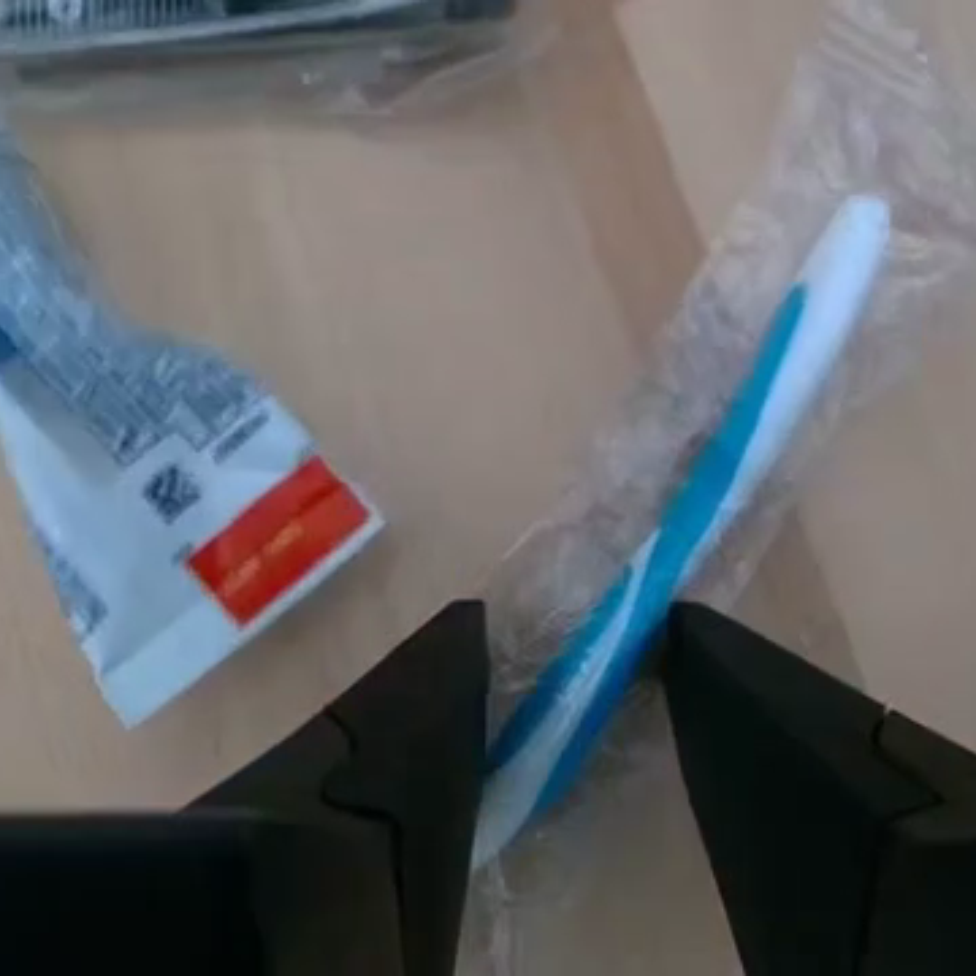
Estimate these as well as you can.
Input: Which half of the picture (right or left) would you mask so that the wrapped blue toothbrush seen at x=698, y=543 stays visible?
[A] right
[B] left
Output: B
Input: If a robot used the wrapped blue toothbrush seen at x=698, y=543's position as its estimate of where the small toothpaste tube seen at x=61, y=408 is, which way would that estimate be off in the image, right or left?
[A] right
[B] left
Output: A
Input: Of the gripper's right or left sides in the wrist camera view, which one has the small toothpaste tube seen at x=61, y=408?
[A] right
[B] left
Output: B
